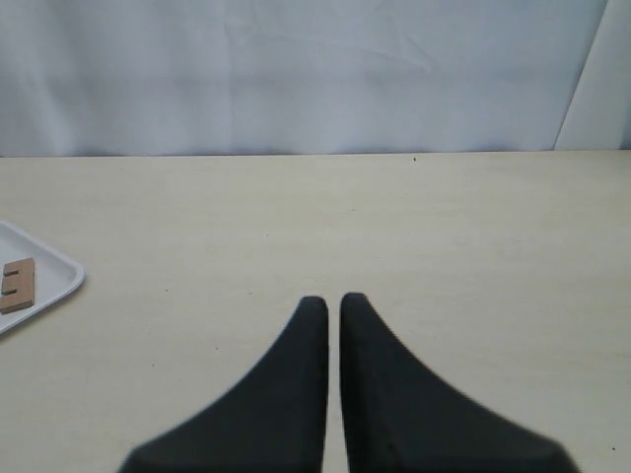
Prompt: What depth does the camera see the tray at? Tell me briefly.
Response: Measured from the camera, the tray is 47.4 centimeters away.

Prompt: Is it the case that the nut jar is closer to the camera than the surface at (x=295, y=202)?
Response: I can't see the nut jar here.

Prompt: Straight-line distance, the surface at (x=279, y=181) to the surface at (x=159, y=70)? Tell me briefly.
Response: The distance from the surface at (x=279, y=181) to the surface at (x=159, y=70) is 21.8 centimeters.

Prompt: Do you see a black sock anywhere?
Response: no

